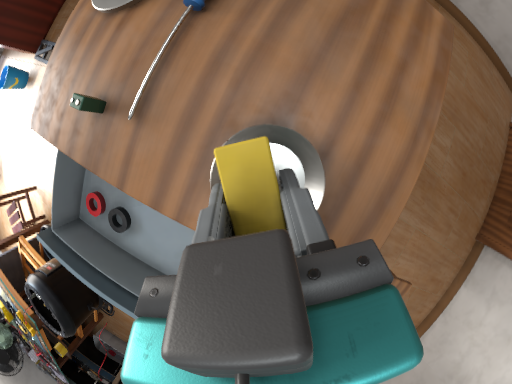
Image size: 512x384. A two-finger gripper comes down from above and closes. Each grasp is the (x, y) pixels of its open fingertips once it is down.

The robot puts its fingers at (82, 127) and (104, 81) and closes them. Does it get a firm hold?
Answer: Yes

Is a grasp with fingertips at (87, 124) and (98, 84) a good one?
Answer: Yes

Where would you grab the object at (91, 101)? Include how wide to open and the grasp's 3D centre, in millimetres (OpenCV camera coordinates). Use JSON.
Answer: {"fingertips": [[86, 119], [97, 89]], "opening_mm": 40, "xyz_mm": [-205, -109, 190]}

